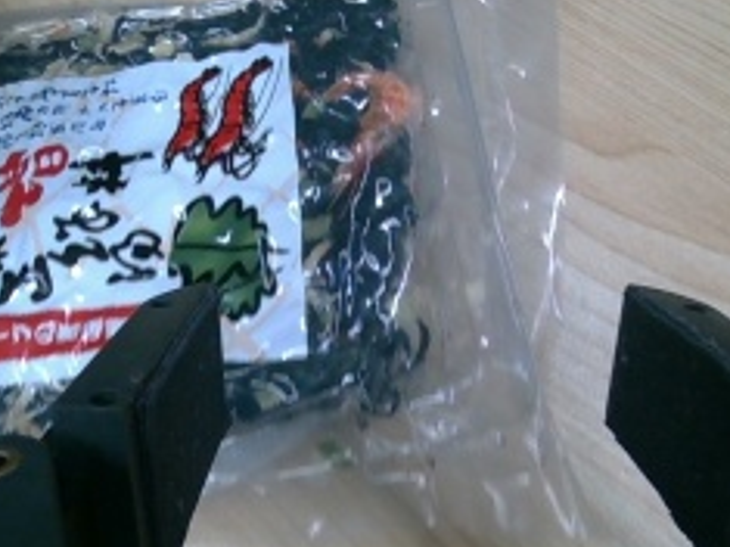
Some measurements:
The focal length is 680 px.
Query: What's the extra depth of the point at x=691, y=1 beyond the point at x=7, y=458?
Options: 1.3 inches | 2.7 inches | 5.7 inches | 0.6 inches
Result: 5.7 inches
Query: Of the two, the point at x=17, y=169 and the point at x=337, y=514, which is closest to the camera?
Options: the point at x=17, y=169 | the point at x=337, y=514
Result: the point at x=337, y=514
Query: Estimate the distance between the camera and the point at x=7, y=268.
Options: 6.7 inches | 1.4 inches | 4.0 inches | 2.3 inches
Result: 6.7 inches
